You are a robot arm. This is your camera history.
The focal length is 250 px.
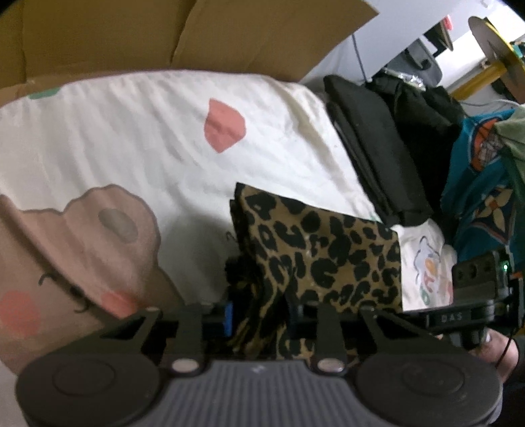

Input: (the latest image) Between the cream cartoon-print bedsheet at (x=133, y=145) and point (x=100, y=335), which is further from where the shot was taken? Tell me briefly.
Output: It's the cream cartoon-print bedsheet at (x=133, y=145).
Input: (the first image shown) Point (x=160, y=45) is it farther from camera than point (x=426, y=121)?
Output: No
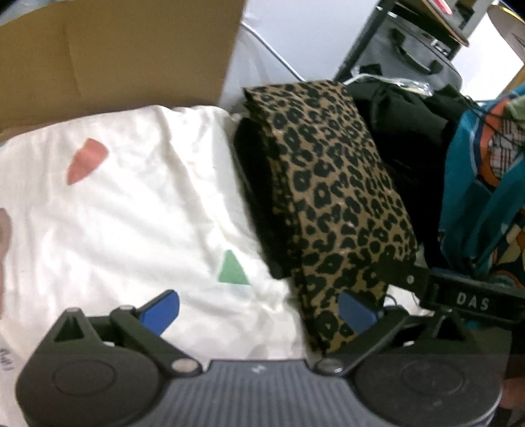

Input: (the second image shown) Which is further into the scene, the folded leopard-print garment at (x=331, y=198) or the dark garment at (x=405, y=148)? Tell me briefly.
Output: My answer is the dark garment.
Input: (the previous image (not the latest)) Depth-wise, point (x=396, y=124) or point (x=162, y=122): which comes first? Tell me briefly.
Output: Point (x=162, y=122) is closer.
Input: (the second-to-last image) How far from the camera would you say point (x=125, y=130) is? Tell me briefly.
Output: 8.2 in.
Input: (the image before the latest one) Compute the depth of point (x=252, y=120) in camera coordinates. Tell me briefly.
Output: About 12.0 in from the camera.
